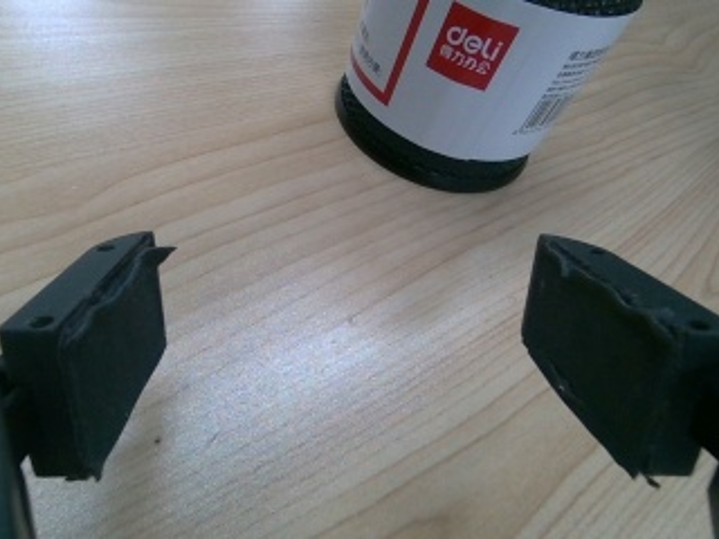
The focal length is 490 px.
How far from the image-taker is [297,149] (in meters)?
0.18

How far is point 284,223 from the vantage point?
15.5 cm

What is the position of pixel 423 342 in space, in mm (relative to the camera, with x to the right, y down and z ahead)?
(18, 21, 144)

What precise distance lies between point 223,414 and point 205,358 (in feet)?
0.05

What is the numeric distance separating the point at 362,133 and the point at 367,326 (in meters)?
0.08

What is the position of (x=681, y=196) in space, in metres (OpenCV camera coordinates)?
(0.140, -0.032, 0.226)

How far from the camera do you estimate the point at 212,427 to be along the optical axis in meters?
0.11

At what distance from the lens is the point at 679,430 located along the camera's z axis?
2.90 inches

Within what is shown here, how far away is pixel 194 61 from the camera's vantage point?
191mm

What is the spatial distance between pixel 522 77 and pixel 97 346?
135 millimetres

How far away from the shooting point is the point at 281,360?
5.05 inches

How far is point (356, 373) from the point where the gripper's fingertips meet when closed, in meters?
0.03

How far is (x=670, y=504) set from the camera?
0.14m

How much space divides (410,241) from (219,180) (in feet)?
0.22

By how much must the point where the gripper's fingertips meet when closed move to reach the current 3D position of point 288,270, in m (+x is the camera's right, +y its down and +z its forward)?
(-0.021, -0.002, 0.033)

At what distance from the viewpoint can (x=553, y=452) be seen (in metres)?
0.14

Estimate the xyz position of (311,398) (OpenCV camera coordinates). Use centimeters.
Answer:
(-1.3, 3.3, 12.4)

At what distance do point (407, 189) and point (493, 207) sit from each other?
3.3 cm

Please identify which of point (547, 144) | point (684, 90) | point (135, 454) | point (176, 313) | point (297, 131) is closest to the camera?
point (135, 454)

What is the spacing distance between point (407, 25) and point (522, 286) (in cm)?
9.0

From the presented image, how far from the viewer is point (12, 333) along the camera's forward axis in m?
0.06

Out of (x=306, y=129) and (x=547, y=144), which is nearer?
(x=306, y=129)

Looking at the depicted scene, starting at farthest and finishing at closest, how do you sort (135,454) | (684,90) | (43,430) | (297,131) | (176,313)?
(684,90), (297,131), (176,313), (135,454), (43,430)

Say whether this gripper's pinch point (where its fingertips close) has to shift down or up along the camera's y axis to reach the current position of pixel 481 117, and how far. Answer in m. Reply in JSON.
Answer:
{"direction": "up", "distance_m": 0.050}

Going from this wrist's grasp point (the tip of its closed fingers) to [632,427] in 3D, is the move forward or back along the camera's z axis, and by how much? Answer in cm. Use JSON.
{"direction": "back", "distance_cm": 3.4}

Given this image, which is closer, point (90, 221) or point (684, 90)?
point (90, 221)

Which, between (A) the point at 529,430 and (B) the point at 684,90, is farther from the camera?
(B) the point at 684,90
